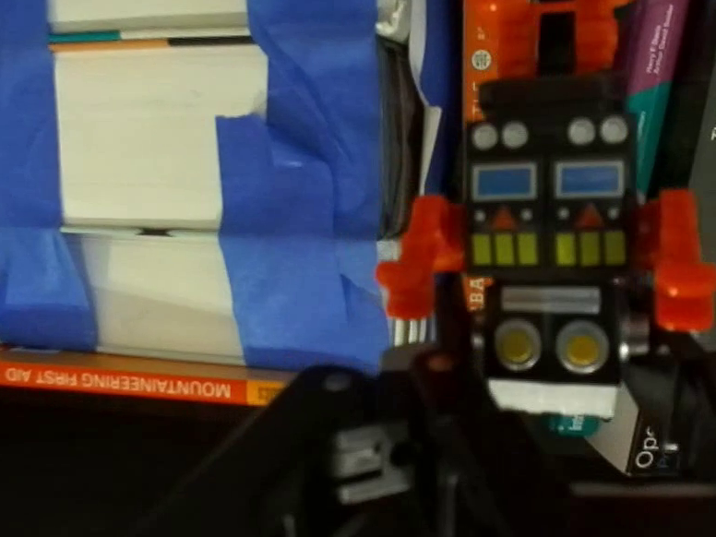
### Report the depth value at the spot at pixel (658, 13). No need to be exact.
282 millimetres

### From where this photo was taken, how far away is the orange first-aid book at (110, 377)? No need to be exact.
295 millimetres

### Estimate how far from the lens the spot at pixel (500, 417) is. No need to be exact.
100 millimetres

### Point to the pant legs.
Not in the image

